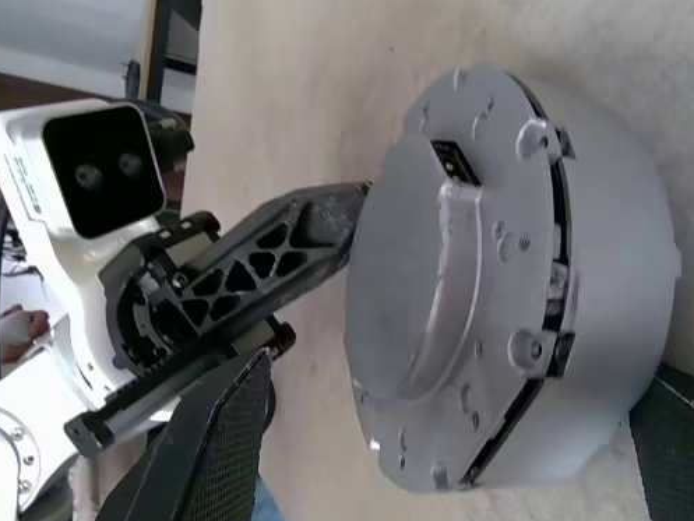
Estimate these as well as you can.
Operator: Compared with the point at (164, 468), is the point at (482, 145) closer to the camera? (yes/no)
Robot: No
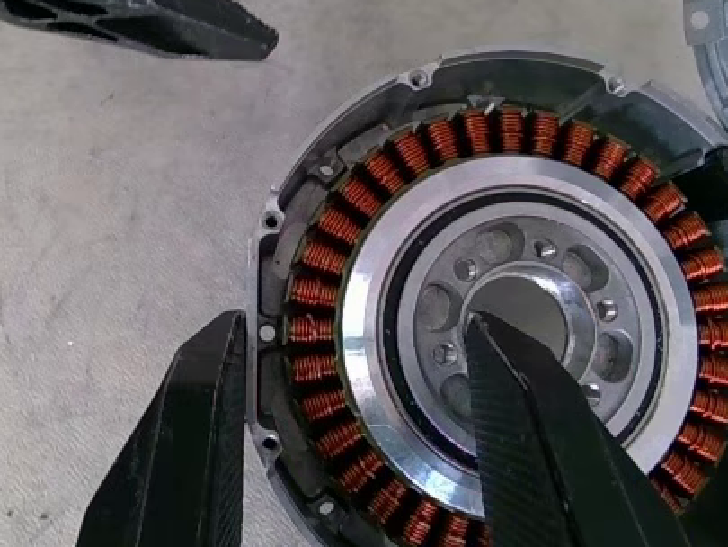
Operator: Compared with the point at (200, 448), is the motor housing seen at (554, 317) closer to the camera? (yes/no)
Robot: No
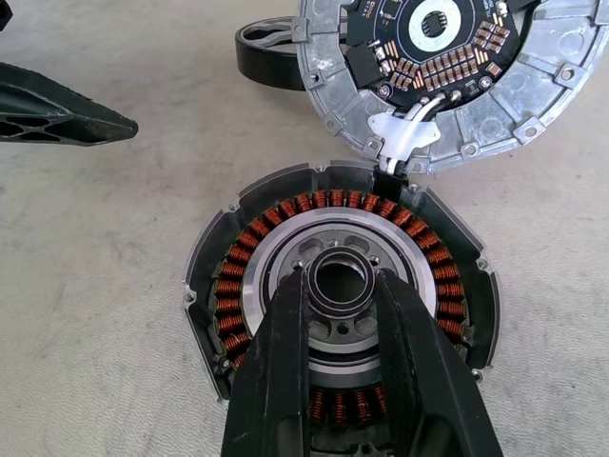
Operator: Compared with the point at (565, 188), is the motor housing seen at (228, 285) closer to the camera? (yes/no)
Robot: Yes
